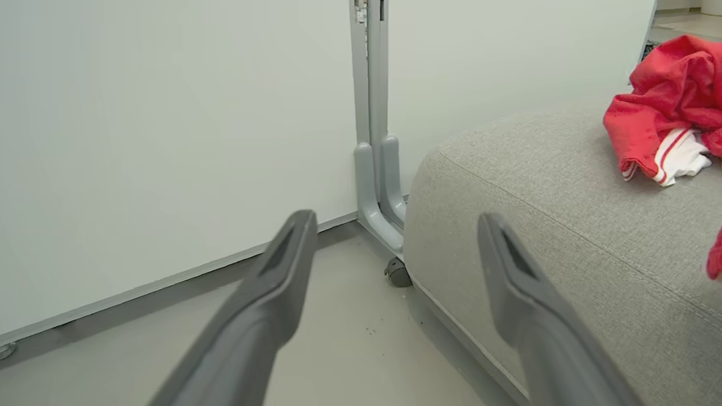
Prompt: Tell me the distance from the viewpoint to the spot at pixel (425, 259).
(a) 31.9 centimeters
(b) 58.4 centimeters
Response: b

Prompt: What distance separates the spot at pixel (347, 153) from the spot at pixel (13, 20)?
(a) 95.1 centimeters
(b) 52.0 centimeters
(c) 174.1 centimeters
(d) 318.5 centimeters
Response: b

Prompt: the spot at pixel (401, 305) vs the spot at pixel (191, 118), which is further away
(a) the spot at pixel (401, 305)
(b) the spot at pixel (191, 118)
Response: a

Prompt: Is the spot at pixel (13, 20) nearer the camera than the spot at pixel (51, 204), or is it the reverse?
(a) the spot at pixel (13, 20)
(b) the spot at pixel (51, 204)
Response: a

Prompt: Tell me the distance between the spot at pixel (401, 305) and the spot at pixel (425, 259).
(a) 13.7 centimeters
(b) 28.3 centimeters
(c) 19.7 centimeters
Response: c

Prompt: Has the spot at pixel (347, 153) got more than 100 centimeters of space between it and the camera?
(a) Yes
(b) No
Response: b

